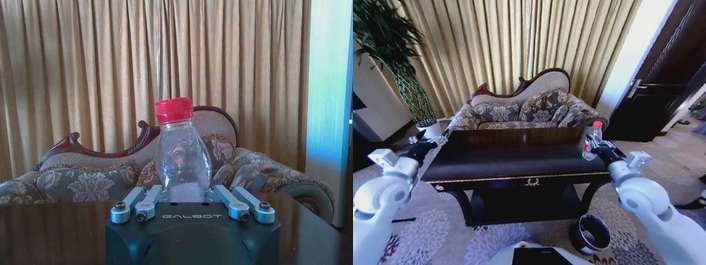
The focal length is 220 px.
(1) Work out how much farther point (66, 172) lies from the camera than point (13, 251) does. Round it.
Solution: 4 ft
(2) Say the depth of point (236, 68). Round it.
Solution: 8 ft
(3) depth from camera for point (129, 81)
Round it.
Solution: 7 ft
